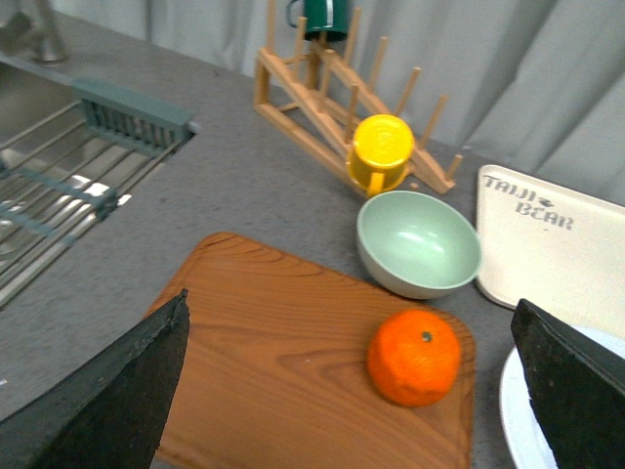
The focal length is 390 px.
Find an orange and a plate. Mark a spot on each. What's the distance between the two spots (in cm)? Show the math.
Orange: pixel (415, 352), depth ≈ 29.3 cm
Plate: pixel (513, 400), depth ≈ 33.3 cm
Difference across the image ≈ 10.9 cm
Depth difference = 33.3 - 29.3 = 4.0 cm
Distance = sqrt(difference across the image^2 + depth difference^2) = sqrt(10.9^2 + 4.0^2) = 11.6 cm
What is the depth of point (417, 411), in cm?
33.2
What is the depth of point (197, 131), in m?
0.577
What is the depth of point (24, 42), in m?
0.618
